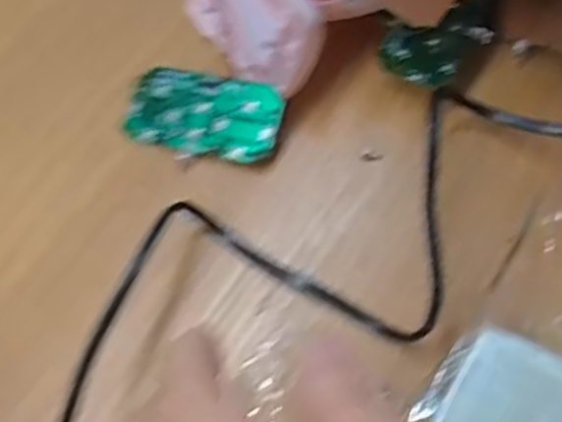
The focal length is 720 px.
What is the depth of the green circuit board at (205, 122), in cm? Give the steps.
Opposite edges: (128, 105), (280, 132)
True size ≈ 7.2 cm
Apparent size = √((280 - 128)² + (132 - 105)²) = 154 px
Depth = focal length × true size / apparent size = 720 × 7.2 / 154 = 33.7 cm
